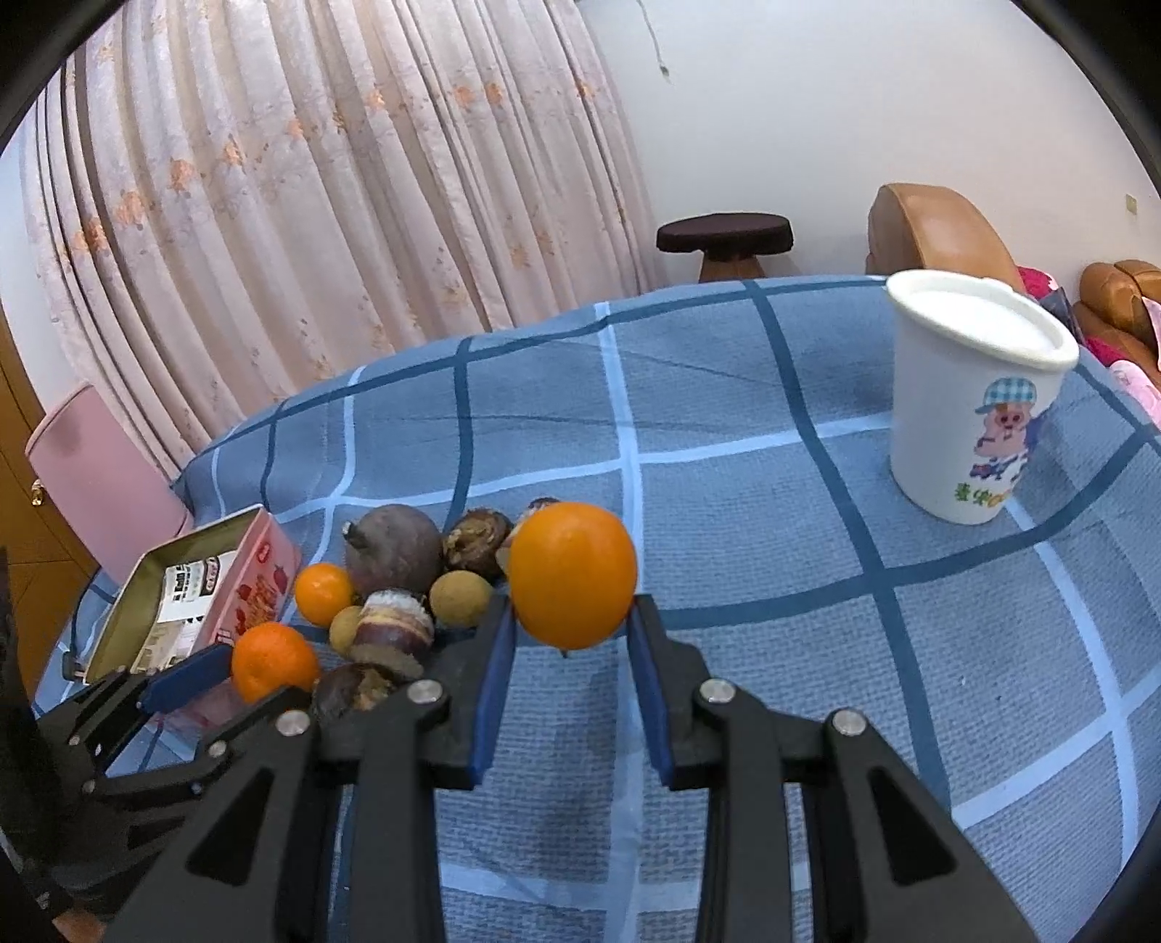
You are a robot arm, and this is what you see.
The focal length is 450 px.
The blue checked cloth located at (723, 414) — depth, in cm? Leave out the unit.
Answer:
24.4
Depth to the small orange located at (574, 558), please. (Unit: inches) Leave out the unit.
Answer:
4.3
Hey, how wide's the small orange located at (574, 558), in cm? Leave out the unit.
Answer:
3.3
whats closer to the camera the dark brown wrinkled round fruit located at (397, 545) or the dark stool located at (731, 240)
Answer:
dark brown wrinkled round fruit
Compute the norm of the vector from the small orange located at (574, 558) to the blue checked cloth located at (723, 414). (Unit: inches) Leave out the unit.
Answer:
6.8
